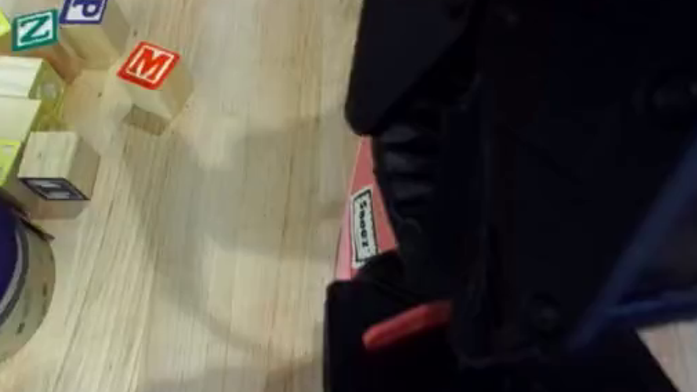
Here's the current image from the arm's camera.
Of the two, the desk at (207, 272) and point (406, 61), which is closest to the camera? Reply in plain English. In this photo, of the desk at (207, 272) and point (406, 61), the one closer to the camera is point (406, 61).
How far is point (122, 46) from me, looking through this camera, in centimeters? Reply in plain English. Seen from the camera, point (122, 46) lies at a depth of 34.0 cm.
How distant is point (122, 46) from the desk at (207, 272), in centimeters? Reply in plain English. The real-world distance between the desk at (207, 272) and point (122, 46) is approximately 17.7 cm.
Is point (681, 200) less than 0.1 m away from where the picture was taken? yes
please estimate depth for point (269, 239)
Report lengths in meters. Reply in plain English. The distance from the camera to point (269, 239) is 0.282 m.
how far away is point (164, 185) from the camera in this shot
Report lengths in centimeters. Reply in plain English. The camera sees point (164, 185) at a depth of 29.8 cm.
